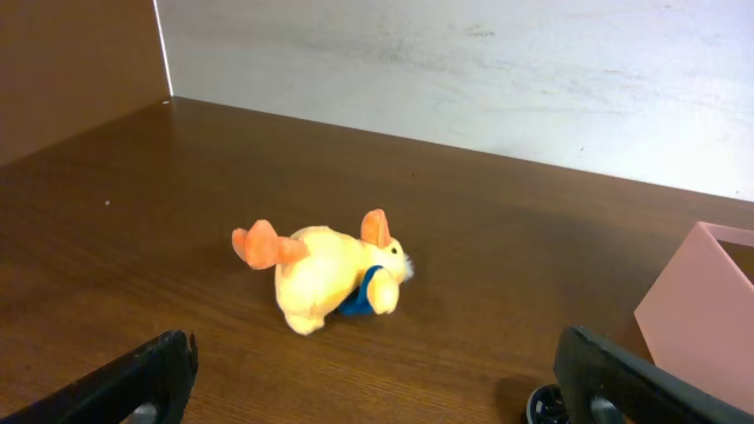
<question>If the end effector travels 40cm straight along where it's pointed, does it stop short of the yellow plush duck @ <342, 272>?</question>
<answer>no</answer>
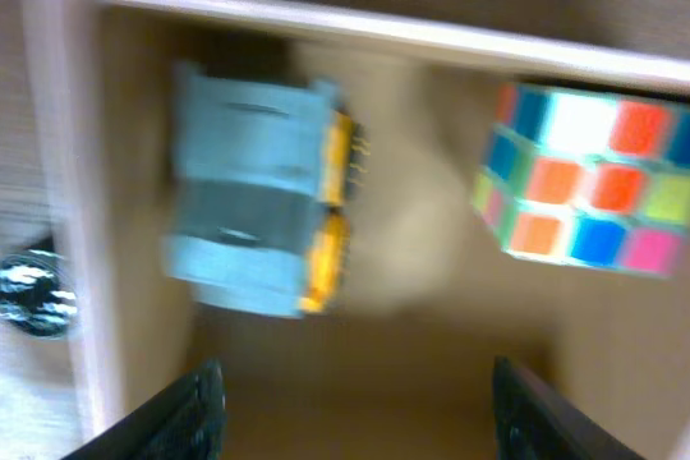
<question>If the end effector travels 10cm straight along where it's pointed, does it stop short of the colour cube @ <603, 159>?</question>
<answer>no</answer>
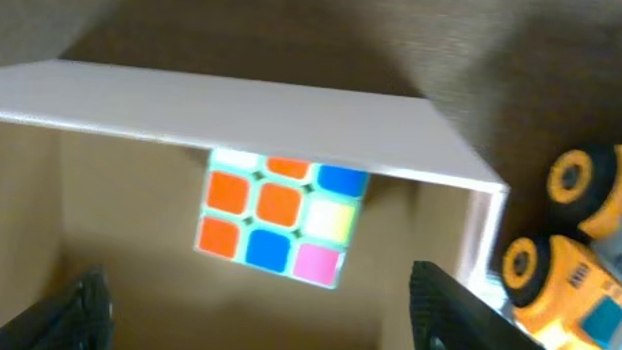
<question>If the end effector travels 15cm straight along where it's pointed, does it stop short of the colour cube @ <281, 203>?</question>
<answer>no</answer>
